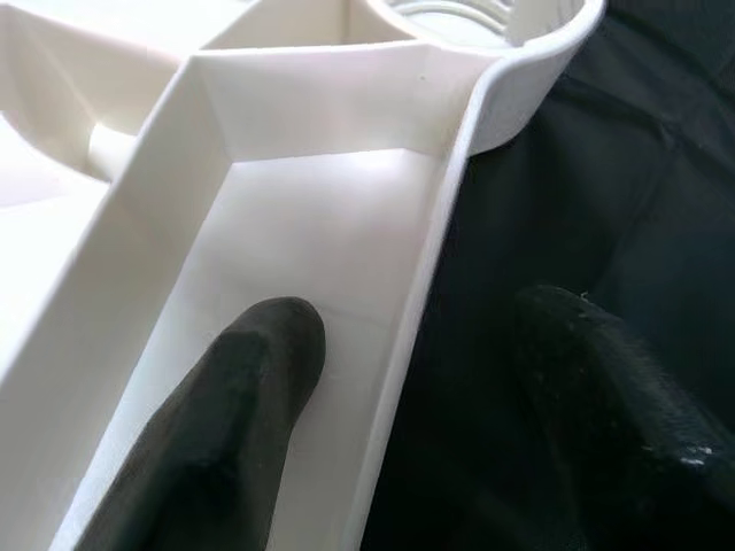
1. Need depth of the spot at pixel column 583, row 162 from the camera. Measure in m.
I'd say 0.140 m.
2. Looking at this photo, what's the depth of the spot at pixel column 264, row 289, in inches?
It's roughly 4.8 in from the lens.
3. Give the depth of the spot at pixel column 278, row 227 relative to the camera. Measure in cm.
I'd say 12.9 cm.
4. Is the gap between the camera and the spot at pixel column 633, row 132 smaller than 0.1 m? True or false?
false
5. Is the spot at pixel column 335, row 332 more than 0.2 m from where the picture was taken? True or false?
false
